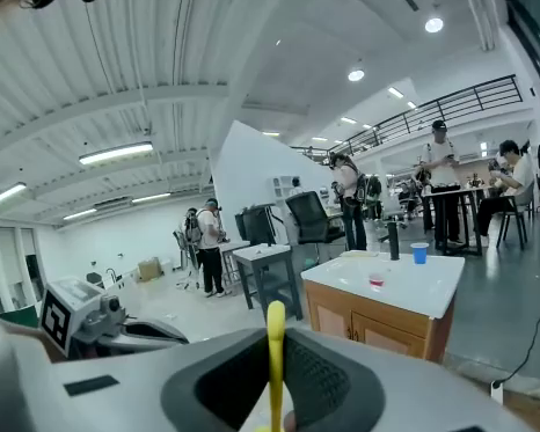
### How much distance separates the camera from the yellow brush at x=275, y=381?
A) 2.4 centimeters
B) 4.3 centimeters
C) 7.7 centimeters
C) 7.7 centimeters

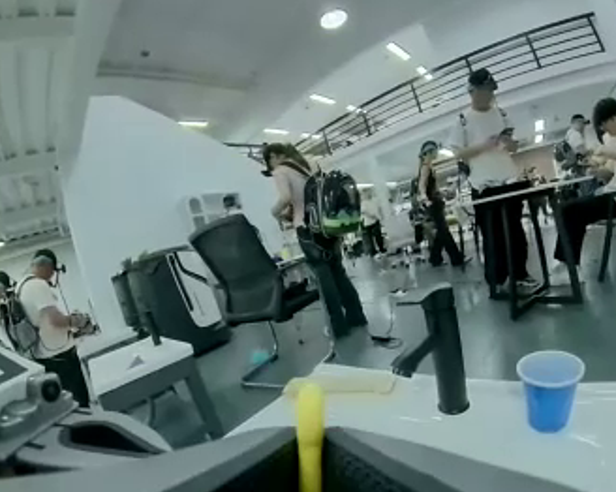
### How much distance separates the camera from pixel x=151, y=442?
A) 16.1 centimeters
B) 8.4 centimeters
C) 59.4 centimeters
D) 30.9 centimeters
A) 16.1 centimeters

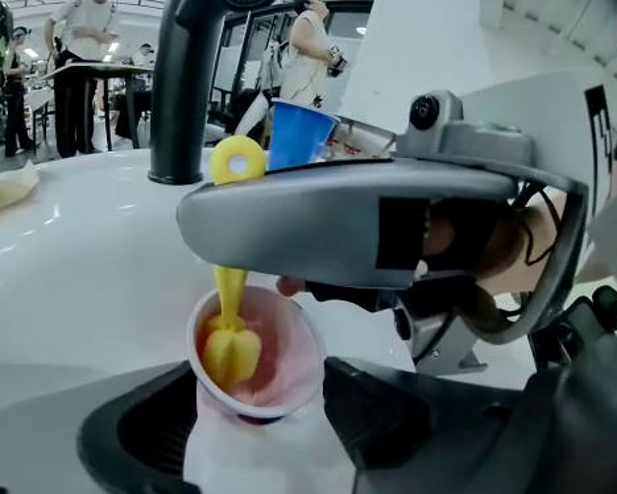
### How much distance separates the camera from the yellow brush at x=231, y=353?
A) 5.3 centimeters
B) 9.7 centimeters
B) 9.7 centimeters

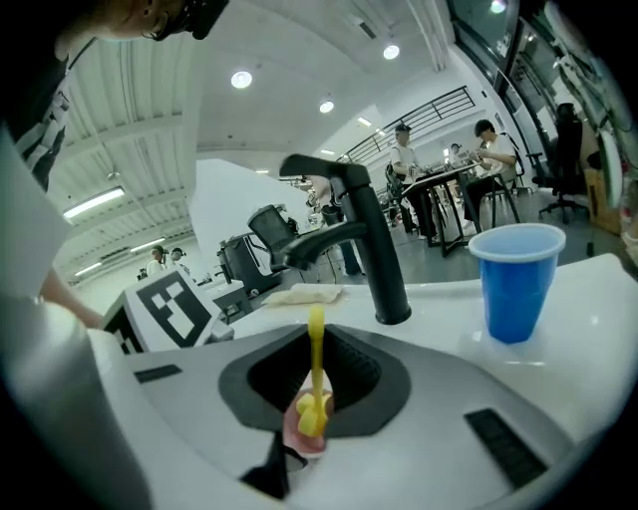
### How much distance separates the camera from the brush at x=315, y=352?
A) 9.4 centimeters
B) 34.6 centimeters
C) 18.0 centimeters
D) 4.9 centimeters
A) 9.4 centimeters

